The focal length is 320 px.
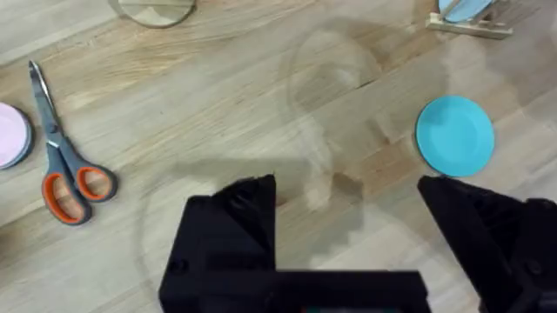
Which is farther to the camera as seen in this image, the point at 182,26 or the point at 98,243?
the point at 182,26

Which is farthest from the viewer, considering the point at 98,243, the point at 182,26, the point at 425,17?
the point at 425,17

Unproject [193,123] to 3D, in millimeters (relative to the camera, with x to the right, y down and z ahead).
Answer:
(-107, -48, 412)

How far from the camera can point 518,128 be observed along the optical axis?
18.17 inches

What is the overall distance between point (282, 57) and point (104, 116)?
0.802ft

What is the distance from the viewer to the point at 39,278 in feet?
1.214

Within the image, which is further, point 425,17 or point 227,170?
point 425,17

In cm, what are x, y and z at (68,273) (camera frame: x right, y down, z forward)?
(-24.5, 13.4, 37.4)

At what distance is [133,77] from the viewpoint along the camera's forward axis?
0.410 metres

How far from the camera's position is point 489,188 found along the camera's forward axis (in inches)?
17.45

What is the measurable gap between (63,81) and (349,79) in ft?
1.227

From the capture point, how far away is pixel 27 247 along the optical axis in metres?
0.372

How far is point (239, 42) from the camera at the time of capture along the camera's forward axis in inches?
17.00

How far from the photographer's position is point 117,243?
384 mm

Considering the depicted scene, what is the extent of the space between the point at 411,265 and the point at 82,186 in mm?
426

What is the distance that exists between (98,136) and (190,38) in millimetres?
173

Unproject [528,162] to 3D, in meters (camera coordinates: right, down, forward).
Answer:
(0.365, 0.004, 0.457)

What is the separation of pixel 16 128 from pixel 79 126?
6.4 cm

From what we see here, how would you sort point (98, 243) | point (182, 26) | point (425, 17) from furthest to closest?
point (425, 17) → point (182, 26) → point (98, 243)

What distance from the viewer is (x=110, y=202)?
0.389 metres

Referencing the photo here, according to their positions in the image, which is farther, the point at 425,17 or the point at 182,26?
the point at 425,17

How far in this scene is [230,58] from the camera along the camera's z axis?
0.427 m

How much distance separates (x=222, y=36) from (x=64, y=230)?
0.314 metres
